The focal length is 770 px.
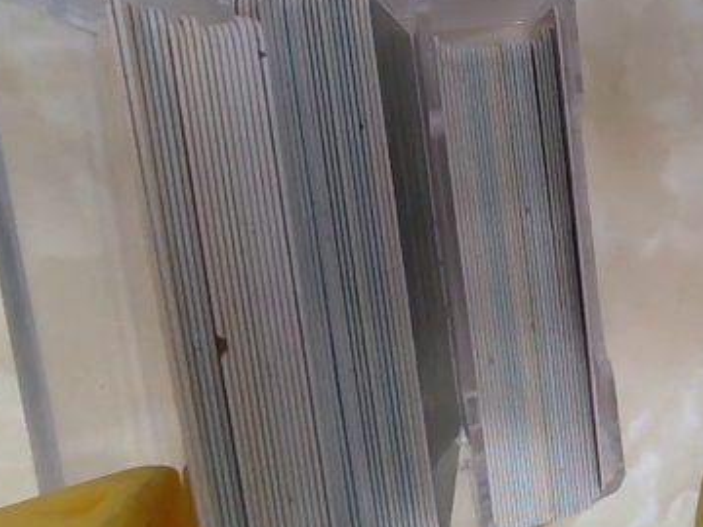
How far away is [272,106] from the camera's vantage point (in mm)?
86

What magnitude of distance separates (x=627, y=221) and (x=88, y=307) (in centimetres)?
13.3

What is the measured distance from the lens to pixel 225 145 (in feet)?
0.27

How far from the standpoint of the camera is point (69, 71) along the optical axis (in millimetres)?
160

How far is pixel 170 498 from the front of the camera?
3.64 inches

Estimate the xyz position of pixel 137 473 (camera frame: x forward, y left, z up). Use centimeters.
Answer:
(9.1, 2.4, -2.3)

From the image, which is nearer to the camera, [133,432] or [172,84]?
[172,84]

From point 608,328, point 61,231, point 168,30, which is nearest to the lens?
point 168,30

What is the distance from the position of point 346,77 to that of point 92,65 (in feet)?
0.29

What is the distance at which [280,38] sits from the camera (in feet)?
0.29

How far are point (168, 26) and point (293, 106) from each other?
0.02 metres

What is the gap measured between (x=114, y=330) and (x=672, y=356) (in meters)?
0.14

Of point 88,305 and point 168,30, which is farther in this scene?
point 88,305

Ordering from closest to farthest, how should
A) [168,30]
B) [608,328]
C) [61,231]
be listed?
1. [168,30]
2. [61,231]
3. [608,328]

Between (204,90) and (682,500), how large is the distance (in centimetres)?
19.2

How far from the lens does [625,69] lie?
194 mm

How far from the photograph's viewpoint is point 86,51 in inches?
6.30

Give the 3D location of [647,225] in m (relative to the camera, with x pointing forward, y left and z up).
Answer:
(0.201, -0.080, 0.010)

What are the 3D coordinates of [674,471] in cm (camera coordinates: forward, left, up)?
(21.2, -9.1, -5.9)

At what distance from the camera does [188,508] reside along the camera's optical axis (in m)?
0.10

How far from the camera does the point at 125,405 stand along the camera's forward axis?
0.558 ft

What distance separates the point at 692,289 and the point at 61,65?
0.551 feet

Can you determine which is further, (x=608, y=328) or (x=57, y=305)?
(x=608, y=328)
